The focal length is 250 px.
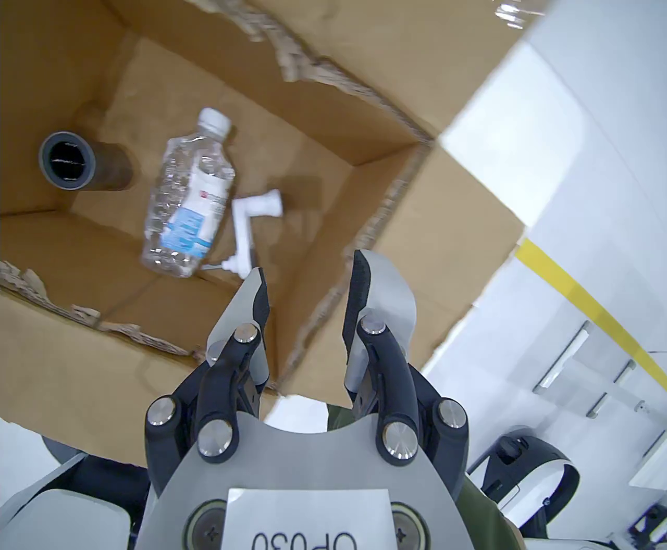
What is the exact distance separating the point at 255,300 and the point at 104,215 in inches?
11.54

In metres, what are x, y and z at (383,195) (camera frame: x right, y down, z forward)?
(0.047, -0.055, 0.187)

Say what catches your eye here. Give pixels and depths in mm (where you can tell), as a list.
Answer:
- dark upright tube (84,161): 217 mm
- small white plastic fitting (242,229): 299 mm
- clear water bottle (188,208)

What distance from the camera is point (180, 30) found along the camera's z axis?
0.637 ft

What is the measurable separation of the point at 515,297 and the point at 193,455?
1556 millimetres

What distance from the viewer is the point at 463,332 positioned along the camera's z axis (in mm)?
1223

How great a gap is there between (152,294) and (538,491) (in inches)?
80.98

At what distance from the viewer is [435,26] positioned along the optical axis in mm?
126

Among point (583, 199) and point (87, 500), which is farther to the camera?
point (583, 199)

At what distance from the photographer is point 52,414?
179mm

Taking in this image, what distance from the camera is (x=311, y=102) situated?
20.4cm

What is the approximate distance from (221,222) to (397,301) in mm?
270

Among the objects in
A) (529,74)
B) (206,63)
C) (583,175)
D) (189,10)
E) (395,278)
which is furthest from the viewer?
(583,175)

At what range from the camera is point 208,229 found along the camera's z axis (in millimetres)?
274

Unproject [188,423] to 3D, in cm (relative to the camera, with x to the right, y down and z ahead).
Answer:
(-3.8, 4.5, 7.1)

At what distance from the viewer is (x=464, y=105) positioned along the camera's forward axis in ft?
0.484

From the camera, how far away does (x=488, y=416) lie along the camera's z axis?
1.415m

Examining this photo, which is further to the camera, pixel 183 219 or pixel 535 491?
pixel 535 491
